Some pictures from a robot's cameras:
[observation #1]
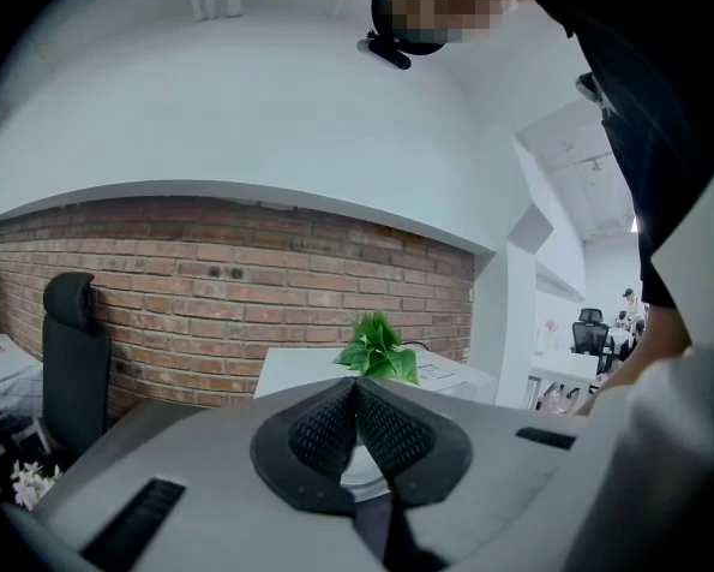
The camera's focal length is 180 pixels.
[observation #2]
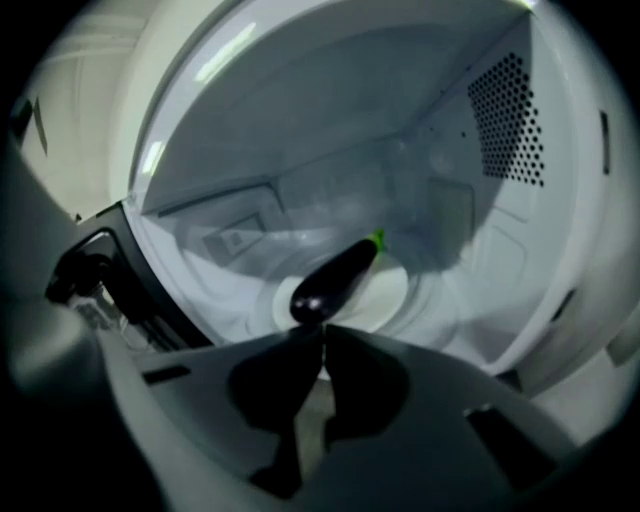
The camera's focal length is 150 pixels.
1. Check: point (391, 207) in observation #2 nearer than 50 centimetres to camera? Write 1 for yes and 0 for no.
1
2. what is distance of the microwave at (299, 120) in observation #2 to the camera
It's about 13.1 centimetres away.
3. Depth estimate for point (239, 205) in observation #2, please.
I'd say 23.4 centimetres.
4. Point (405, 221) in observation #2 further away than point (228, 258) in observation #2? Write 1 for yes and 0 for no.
1
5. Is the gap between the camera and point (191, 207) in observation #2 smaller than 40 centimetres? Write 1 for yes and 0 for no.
1
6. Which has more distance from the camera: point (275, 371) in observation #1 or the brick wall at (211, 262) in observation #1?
I think the brick wall at (211, 262) in observation #1.
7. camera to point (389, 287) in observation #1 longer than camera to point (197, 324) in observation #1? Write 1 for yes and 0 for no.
1
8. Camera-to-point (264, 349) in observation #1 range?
About 50.1 centimetres.
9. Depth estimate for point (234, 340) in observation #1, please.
That's 47.1 centimetres.
